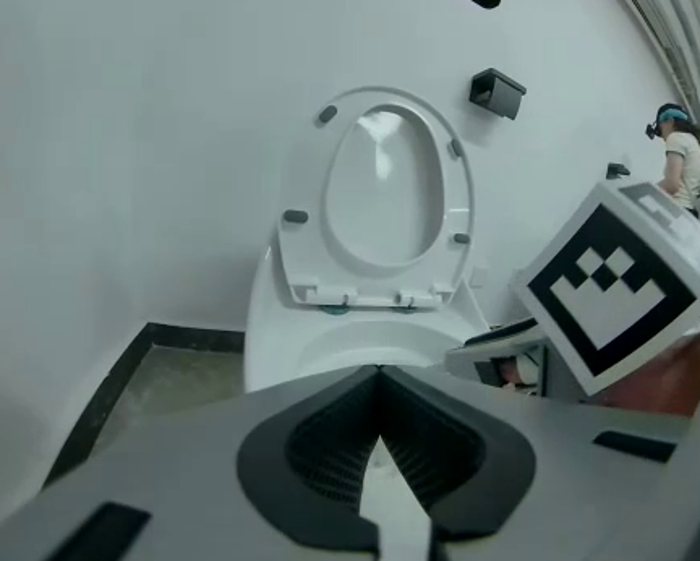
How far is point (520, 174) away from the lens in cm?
73.6

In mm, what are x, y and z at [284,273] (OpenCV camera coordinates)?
(-105, -11, 393)

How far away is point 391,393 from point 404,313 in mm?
333

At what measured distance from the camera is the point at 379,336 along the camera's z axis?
1.356ft

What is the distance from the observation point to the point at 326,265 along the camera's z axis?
0.385 metres

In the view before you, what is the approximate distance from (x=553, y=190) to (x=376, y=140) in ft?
3.089

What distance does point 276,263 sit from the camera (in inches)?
15.09

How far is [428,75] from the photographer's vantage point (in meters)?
0.560

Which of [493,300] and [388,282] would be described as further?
[493,300]

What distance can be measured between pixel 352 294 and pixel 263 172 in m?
0.474

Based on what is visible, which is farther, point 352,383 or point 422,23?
point 422,23

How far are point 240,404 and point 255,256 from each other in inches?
28.24

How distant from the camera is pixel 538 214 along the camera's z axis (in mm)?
823

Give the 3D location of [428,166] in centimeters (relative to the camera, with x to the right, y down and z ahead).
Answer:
(14.3, -21.1, 40.5)

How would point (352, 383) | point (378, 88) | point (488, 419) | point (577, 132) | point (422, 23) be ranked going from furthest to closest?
point (577, 132), point (422, 23), point (378, 88), point (352, 383), point (488, 419)

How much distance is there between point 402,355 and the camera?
1.351ft

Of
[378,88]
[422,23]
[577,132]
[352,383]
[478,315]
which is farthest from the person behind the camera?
[577,132]

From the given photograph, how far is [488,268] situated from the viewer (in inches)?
34.39

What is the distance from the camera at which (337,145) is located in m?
0.354

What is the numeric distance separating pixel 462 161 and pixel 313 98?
45.6cm

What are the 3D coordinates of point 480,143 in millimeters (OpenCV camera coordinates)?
(434, -458, 668)

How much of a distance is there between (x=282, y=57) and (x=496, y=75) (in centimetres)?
62.6

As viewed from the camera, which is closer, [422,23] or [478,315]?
[478,315]
